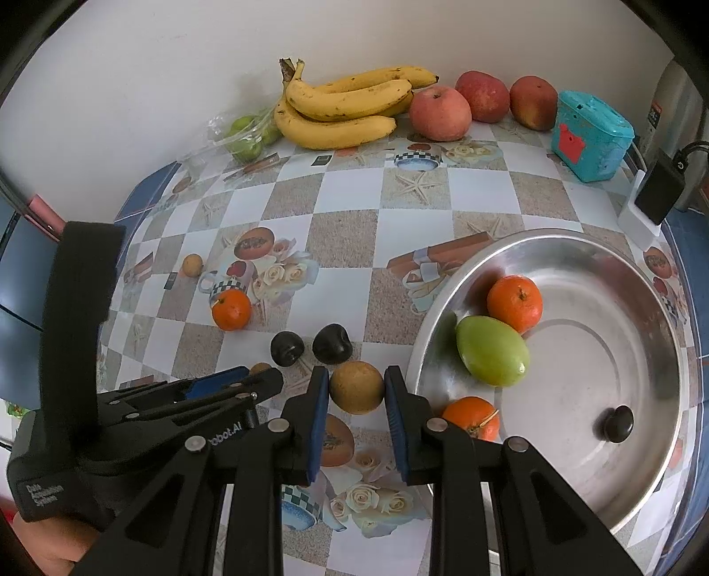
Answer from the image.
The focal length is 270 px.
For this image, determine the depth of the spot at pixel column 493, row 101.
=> ~23.0 centimetres
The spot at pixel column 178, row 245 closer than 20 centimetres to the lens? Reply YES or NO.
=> NO
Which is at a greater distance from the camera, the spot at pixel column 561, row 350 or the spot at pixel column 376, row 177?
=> the spot at pixel column 376, row 177
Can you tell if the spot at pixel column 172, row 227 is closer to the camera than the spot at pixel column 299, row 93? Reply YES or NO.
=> NO
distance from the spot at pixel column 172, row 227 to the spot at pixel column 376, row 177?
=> ~31.2 centimetres
